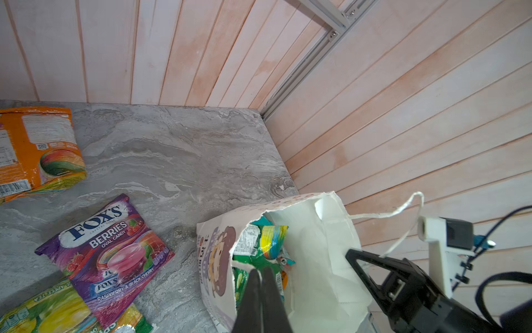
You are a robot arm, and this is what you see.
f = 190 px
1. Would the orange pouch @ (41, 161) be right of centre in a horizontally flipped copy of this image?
yes
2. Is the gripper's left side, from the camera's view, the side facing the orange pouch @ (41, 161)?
yes
